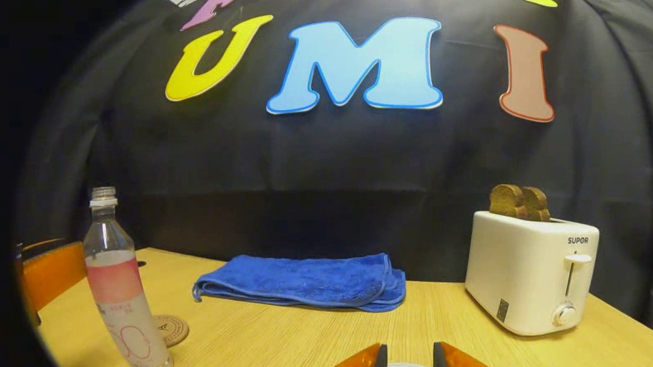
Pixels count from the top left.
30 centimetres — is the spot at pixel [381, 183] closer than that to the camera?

no

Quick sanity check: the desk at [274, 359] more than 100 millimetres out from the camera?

yes

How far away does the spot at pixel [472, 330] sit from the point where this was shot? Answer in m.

0.251 metres.

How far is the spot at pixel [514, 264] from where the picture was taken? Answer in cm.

Somewhere near 24.0 centimetres.

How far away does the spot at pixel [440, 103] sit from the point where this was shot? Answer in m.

Maybe 0.469 metres.

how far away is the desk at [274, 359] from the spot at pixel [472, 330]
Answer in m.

Roughly 0.253 metres in a straight line.

